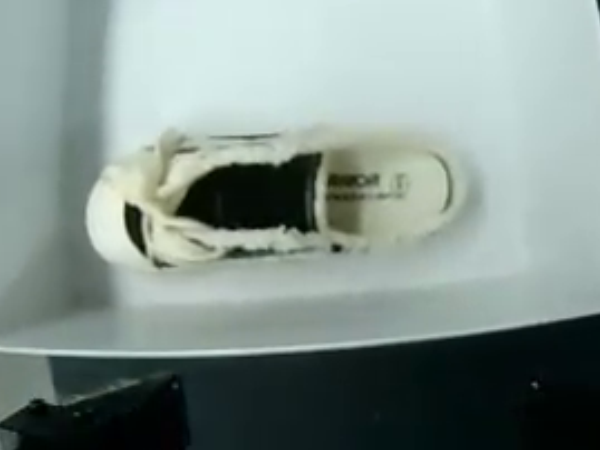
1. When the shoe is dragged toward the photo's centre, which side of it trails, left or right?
left
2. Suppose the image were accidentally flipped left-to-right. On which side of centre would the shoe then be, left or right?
right
